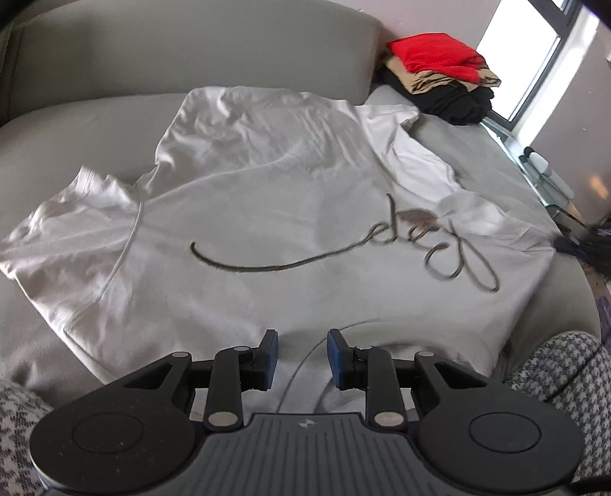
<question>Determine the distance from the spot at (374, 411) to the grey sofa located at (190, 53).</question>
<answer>0.608 m</answer>
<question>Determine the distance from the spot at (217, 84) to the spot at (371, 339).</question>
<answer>0.528 m</answer>
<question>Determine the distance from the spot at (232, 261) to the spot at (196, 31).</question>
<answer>0.504 m</answer>
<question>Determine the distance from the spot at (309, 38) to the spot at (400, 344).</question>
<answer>0.567 m</answer>
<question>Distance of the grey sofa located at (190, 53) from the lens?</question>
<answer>0.404 m</answer>
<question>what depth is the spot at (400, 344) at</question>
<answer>0.181 m</answer>
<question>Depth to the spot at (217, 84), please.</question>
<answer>0.454 m</answer>
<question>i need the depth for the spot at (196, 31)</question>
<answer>0.381 m</answer>
